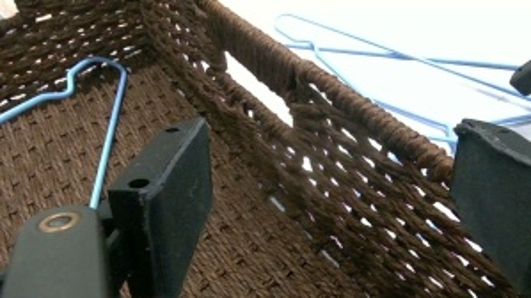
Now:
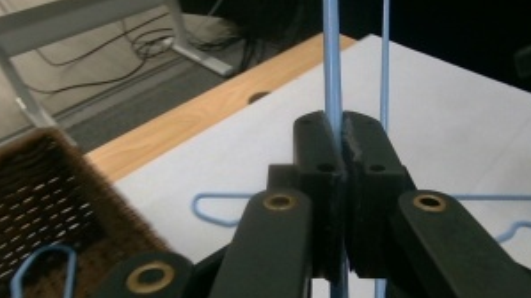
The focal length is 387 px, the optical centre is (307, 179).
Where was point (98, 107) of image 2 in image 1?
hidden
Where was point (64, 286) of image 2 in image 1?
[115, 97]
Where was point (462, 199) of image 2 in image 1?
out of view
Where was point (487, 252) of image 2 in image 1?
on the gripper
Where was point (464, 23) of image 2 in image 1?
out of view
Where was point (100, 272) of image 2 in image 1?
[149, 90]
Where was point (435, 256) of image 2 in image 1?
on the gripper
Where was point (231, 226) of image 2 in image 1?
hidden
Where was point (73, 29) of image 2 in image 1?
out of view
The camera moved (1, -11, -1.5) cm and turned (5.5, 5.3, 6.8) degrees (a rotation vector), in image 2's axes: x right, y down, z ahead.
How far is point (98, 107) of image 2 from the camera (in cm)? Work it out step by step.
Match in image 1: hidden, so can't triangulate
Depth by eye ≈ 166.2 cm
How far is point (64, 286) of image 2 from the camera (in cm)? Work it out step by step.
Match in image 1: (115, 97)
Lens distortion: small
Without the rotation = (115, 97) rotated by (-5.5, -5.3, -6.8) degrees = (64, 158)
Disparity in y = 158 − 286 = -128 px
Pixels from centre = 158 − 179 = -21 px
Depth = (focal length × move down − pixels from centre × move ahead) / disparity = (387 × (-11) − (-21) × (-1.5)) / (-128) = (-4257 − 31.5) / (-128) = -4288.5 / (-128) = 33.5 cm
